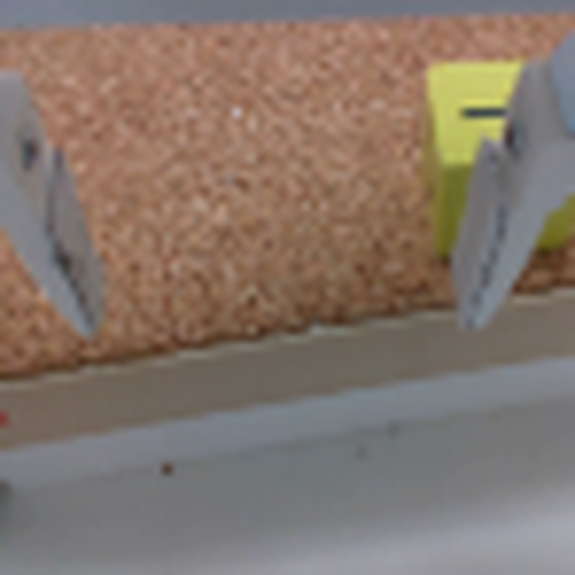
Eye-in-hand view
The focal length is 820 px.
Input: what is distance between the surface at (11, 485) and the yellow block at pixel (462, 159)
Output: 22.1 cm
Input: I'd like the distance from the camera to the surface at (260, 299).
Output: 21.7 cm
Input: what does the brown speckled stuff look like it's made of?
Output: cork, by the look of it
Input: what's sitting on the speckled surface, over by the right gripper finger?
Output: a yellow block with a dark mark
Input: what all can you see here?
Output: two grey gripper fingers, a yellow block with a dark line on it, a speckled brown board and a pale surface in front of it.
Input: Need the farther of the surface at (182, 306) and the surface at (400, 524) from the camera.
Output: the surface at (400, 524)
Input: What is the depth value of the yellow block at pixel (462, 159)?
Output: 18.7 cm
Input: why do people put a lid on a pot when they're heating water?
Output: it keeps the heat in so the water boils faster.
